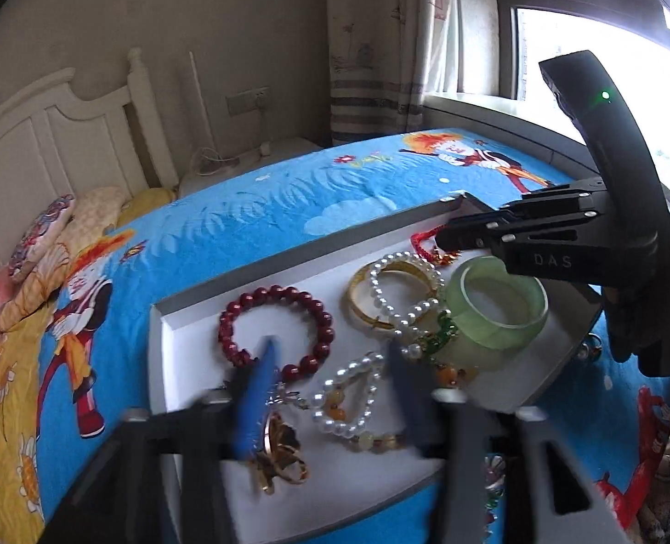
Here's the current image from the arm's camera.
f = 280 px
From the lens, the gold flower brooch at column 283, row 453 is about 12.1 cm away.
The distance of the gold flower brooch at column 283, row 453 from the blue cartoon bedspread at column 264, row 210 is about 26.6 cm.
From the viewpoint of this photo, the white floor at column 186, row 352 is 17.8 cm away.
The range from the camera to point column 384, row 364 is 15.9 cm.
Relative to the camera, the blue cartoon bedspread at column 264, row 210 sits at a depth of 32.2 cm.
The picture puts point column 492, row 389 at a depth of 14.1 cm.
Of the two, point column 144, row 325 and point column 299, row 150, the one nearest the camera is point column 144, row 325.
